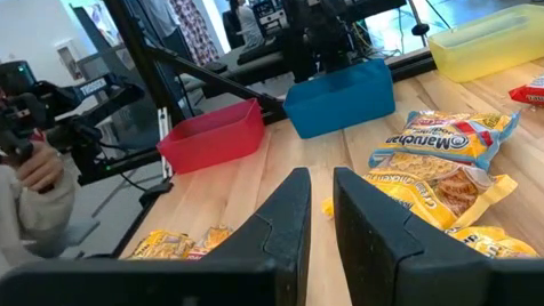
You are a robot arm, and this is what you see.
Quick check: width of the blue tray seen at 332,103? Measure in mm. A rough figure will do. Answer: 175
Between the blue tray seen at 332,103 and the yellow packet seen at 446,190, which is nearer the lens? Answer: yellow packet
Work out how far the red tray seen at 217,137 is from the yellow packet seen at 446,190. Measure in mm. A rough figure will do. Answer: 423
